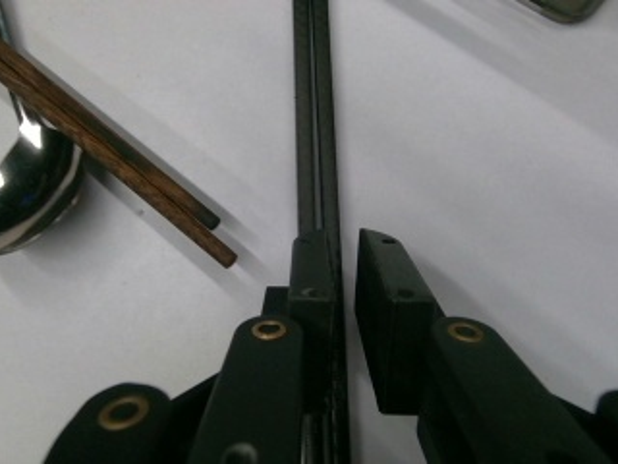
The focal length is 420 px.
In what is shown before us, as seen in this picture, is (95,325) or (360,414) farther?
(95,325)

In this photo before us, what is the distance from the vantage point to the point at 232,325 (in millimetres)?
115

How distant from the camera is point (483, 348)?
0.209ft

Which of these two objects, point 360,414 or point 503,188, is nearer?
point 360,414

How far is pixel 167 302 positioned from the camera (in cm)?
11.8

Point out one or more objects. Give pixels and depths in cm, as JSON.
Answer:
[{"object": "metal spoon", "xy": [22, 190], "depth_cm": 11.3}, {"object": "black chopsticks", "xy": [317, 124], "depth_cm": 13.4}]

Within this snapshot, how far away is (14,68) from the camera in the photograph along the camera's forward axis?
13.8cm

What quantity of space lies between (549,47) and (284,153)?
9.5 centimetres

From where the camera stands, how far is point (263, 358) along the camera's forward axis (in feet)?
0.199

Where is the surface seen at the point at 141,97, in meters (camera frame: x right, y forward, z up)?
(-0.057, 0.141, 0.045)

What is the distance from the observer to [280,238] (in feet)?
0.403

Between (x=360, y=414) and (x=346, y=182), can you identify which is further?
(x=346, y=182)

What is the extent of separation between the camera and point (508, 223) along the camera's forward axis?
0.121 metres

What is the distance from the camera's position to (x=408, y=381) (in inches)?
2.88

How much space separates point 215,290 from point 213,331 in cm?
1.1

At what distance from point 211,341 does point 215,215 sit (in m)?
0.035

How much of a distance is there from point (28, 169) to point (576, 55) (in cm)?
17.3

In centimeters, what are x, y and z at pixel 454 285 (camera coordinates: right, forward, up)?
(4.0, 11.6, -1.5)
